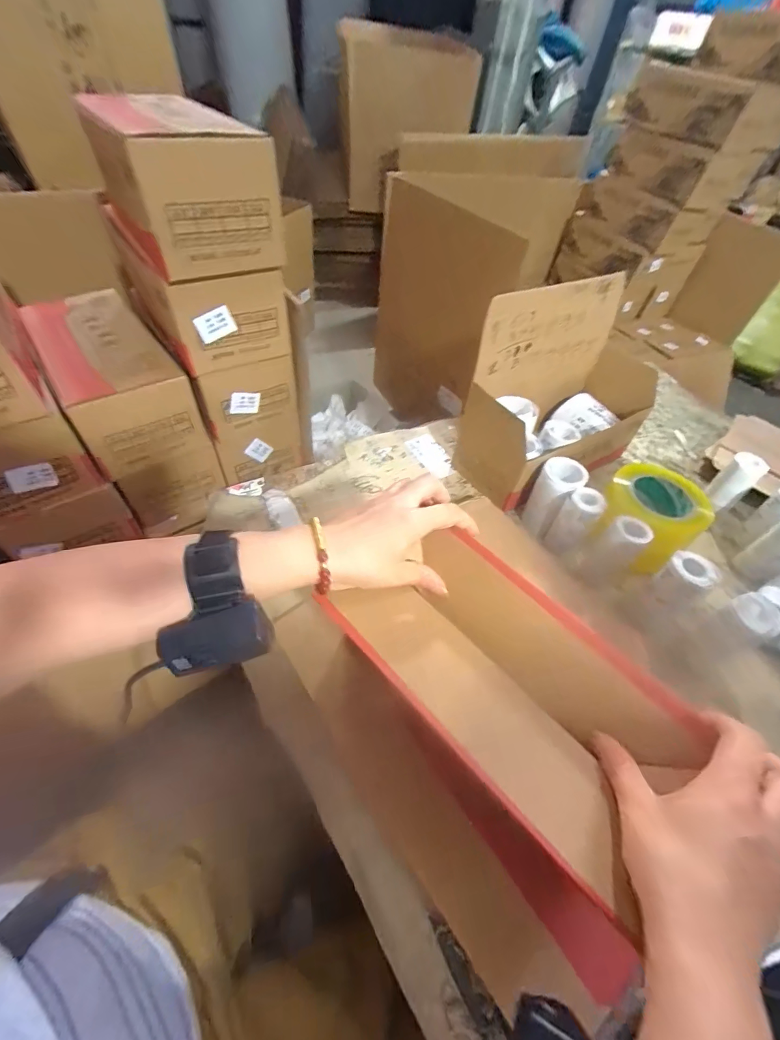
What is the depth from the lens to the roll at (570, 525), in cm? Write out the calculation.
Edges: (597, 489), (551, 552)
Physical span parallel to the image plane ≈ 10.3 cm
Span in the image = √((597 - 551)² + (552 - 489)²) = 78 px
Focal length ≈ 410 px
Distance from the camera = focal length × physical span / span in the image = 410 × 10.3 / 78 = 54.1 cm
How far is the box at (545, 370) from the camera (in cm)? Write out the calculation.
Edges: (513, 292), (513, 509)
Physical span parallel to the image plane ≈ 33.2 cm
Span in the image = 509 - 292 = 217 px
Distance from the camera = focal length × physical span / span in the image = 410 × 33.2 / 217 = 62.7 cm
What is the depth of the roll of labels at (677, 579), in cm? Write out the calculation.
Edges: (705, 557), (650, 616)
Physical span parallel to the image plane ≈ 9.5 cm
Span in the image = √((705 - 650)² + (616 - 557)²) = 81 px
Distance from the camera = focal length × physical span / span in the image = 410 × 9.5 / 81 = 48.1 cm
